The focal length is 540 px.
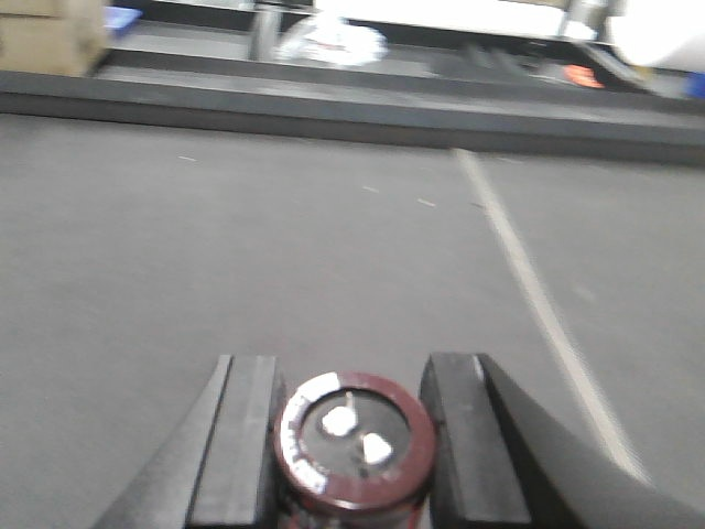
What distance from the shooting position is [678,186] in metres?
1.03

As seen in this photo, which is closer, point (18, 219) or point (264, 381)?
point (264, 381)

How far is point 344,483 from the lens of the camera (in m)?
0.09

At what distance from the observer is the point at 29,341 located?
21.58 inches

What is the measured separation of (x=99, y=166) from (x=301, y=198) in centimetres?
30.4

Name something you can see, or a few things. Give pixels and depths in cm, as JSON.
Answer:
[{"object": "raised dark ledge", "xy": [332, 111], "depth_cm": 97.6}, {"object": "cylindrical capacitor", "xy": [355, 440], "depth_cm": 9.3}, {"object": "dark grey counter", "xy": [221, 243], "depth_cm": 71.7}]

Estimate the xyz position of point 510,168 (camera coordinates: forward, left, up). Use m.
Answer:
(1.006, -0.293, 0.144)

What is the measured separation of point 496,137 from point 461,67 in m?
0.81

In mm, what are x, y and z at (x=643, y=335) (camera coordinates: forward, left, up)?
(678, -362, -111)

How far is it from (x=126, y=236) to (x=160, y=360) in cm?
22.0

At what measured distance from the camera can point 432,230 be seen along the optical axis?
0.81m

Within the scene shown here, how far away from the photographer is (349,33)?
1.61m

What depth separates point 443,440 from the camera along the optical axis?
3.59 inches

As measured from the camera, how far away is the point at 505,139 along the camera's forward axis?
1030 millimetres

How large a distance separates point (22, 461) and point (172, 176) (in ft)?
1.55

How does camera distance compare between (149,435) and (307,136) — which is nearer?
(149,435)

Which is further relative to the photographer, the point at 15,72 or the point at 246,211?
the point at 15,72

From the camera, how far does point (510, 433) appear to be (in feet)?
0.29
